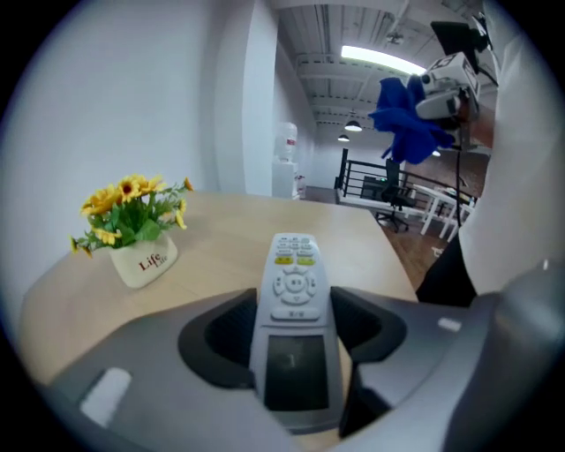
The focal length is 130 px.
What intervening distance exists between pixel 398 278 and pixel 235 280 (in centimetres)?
29.2

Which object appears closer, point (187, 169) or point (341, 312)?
point (341, 312)

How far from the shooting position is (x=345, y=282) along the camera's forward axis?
0.645ft

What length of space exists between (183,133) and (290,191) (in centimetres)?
112.0

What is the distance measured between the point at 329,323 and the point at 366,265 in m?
0.193

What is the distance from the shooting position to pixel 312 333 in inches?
3.16

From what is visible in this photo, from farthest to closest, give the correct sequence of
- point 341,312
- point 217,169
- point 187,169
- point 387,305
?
1. point 217,169
2. point 187,169
3. point 341,312
4. point 387,305

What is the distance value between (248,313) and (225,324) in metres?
0.025

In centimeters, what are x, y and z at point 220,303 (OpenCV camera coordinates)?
(-4.6, 5.7, 7.9)

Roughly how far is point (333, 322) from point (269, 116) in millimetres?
1328

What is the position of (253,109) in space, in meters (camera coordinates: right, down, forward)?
(-0.220, -0.787, 0.747)

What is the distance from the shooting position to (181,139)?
540mm

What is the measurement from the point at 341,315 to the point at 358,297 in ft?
0.068

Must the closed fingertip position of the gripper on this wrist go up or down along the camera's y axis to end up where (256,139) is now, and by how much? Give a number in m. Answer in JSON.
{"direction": "up", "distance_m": 0.652}

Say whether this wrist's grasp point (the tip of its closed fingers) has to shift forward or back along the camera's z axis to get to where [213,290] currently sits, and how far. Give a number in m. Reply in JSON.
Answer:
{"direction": "forward", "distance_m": 0.066}

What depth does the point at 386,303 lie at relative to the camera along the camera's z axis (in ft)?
0.217

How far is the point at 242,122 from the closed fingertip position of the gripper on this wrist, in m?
0.920

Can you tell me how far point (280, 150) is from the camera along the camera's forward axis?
141.4 centimetres

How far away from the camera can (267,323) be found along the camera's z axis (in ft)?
0.280

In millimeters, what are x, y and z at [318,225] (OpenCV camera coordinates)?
(92, 10, 366)

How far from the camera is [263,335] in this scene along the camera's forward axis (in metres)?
0.079

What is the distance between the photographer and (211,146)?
75.7 cm

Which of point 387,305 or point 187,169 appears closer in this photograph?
point 387,305

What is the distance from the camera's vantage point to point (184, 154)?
1.932ft

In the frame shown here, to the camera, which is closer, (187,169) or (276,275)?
(276,275)

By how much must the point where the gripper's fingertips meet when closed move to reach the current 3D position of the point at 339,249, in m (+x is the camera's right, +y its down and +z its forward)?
(0.109, 0.007, 0.165)

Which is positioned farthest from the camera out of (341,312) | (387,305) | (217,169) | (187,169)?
(217,169)
